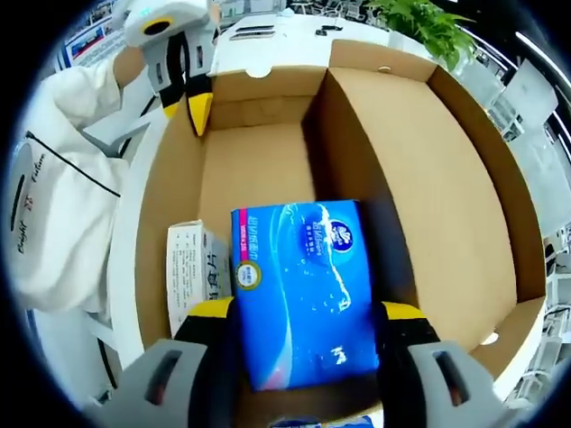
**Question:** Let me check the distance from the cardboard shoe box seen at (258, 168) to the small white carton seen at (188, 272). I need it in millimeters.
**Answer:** Approximately 143 mm

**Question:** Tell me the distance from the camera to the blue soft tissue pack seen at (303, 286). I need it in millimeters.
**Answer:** Approximately 103 mm

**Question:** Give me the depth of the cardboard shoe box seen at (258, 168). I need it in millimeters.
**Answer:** Approximately 210 mm

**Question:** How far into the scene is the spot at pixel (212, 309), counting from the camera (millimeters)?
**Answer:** Approximately 87 mm

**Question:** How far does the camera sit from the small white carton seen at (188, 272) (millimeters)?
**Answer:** Approximately 100 mm

